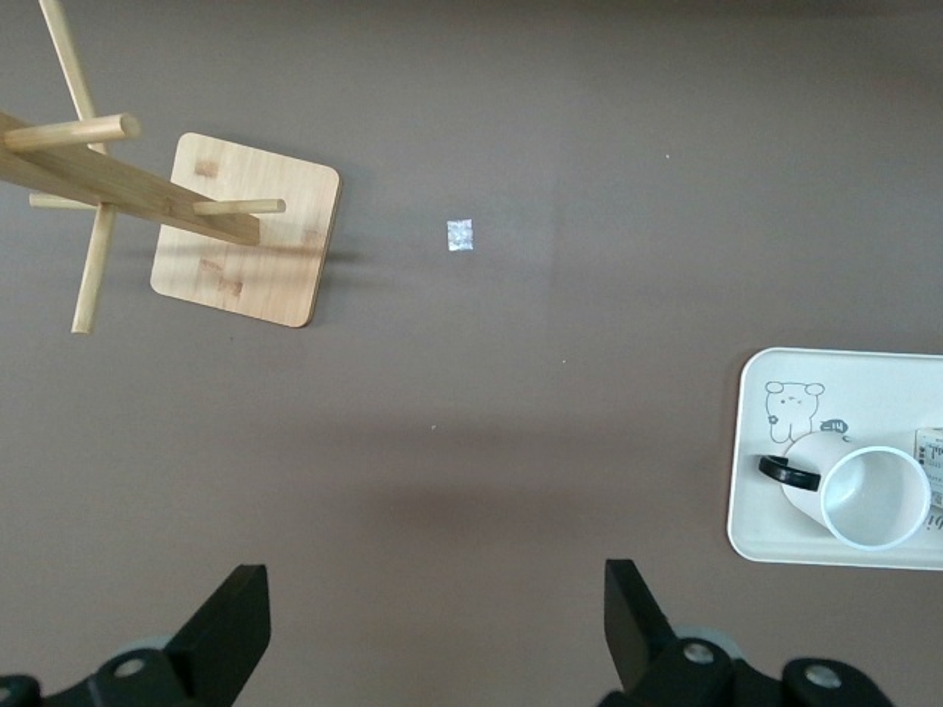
The approach-axis offset between the TCP and the small pale scrap at (460, 229) is 41.5 centimeters.
According to the wrist camera, the small pale scrap at (460, 229) sits relative to the claw's center line at 15.6 centimeters up.
